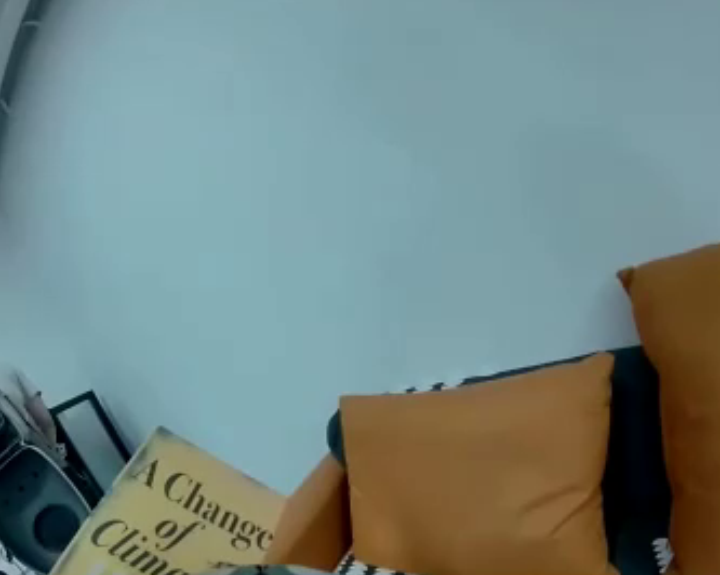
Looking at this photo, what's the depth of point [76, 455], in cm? 98.5
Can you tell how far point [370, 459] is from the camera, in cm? 57.6
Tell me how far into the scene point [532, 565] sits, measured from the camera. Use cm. 36.0
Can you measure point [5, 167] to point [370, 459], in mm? 2185
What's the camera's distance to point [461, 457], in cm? 48.0
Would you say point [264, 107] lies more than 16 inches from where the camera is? yes
